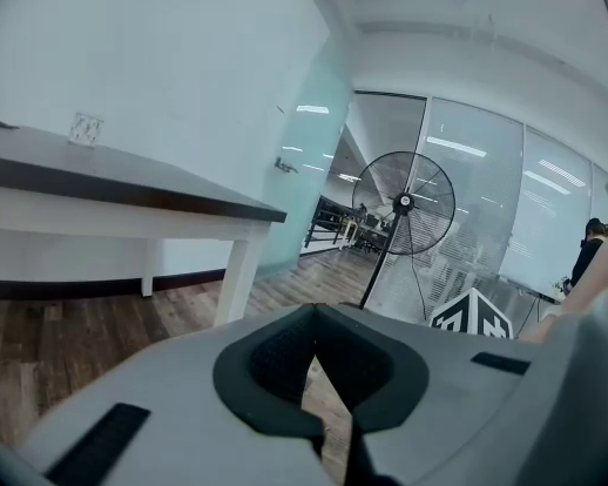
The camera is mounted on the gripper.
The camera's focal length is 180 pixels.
A straight line from the surface at <268, 117> to the pedestal fan at pixel <404, 203> would be one hundred twenty-nine centimetres long.
Along the camera's viewing axis, the surface at <409, 86> is one hundred fifty-two centimetres out.
From where the picture was taken, the pedestal fan at pixel <404, 203> is about one hundred twenty-eight centimetres away.
